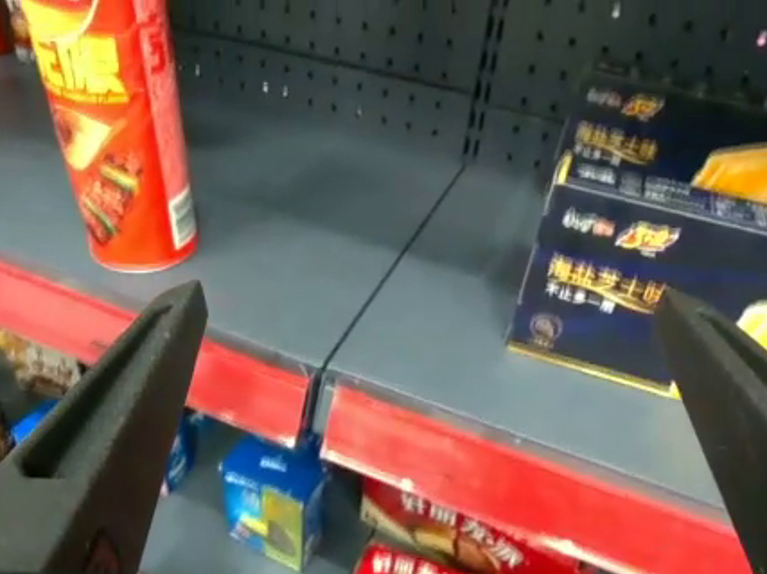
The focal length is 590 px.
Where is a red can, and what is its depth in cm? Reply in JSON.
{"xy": [105, 61], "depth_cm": 28.0}
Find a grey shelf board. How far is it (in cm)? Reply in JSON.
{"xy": [317, 192], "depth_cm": 46.0}
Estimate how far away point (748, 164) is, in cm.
44.0
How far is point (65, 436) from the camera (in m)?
0.083
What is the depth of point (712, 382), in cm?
10.1
